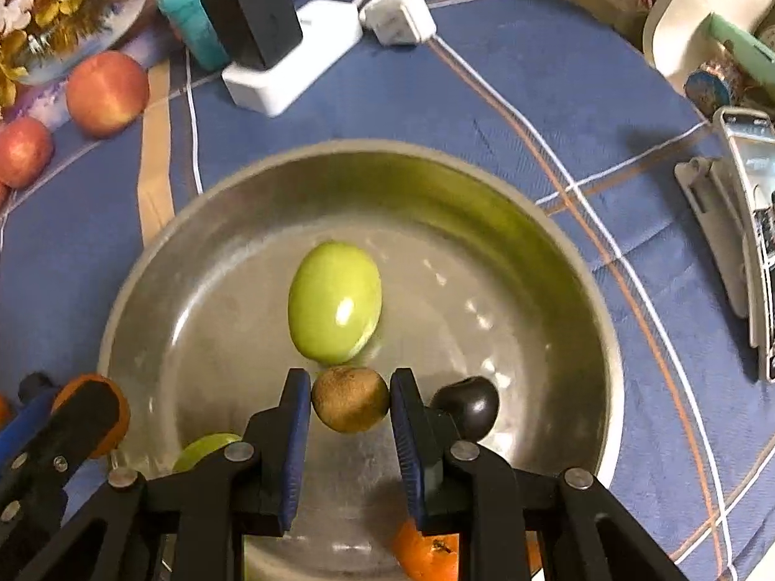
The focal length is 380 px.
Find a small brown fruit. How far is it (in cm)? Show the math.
Pixel: (351, 399)
Edge pixels: (350, 366), (350, 433)
Apparent size = 433 - 366 = 67 px
Actual size ~ 2.2 cm
Depth = focal length * actual size / apparent size = 380 * 2.2 / 67 = 12.5 cm
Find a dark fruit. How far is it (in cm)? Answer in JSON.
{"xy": [467, 406], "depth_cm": 13.6}
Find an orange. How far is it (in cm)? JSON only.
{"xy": [429, 561], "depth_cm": 10.7}
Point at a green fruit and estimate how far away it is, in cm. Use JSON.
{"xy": [335, 311], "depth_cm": 14.6}
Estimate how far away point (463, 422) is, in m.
0.135
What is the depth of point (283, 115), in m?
0.243
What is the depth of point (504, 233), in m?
0.163
